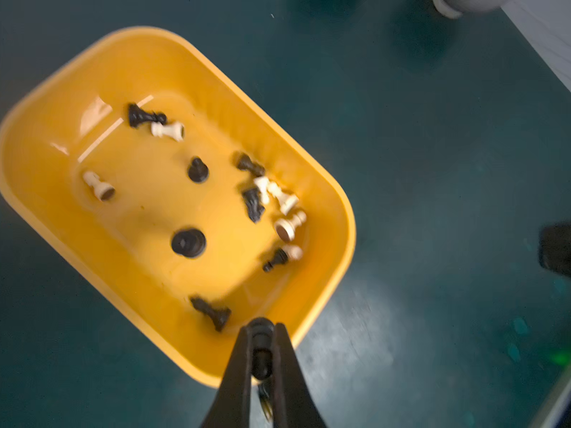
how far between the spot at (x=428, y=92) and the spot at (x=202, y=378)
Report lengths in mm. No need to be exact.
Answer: 372
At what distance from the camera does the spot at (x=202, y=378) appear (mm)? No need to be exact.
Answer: 148
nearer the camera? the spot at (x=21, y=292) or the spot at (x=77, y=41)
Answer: spot at (x=21, y=292)
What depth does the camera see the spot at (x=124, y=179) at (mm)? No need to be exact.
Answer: 204
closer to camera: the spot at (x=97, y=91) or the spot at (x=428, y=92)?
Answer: spot at (x=97, y=91)
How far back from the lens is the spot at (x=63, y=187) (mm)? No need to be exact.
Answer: 188
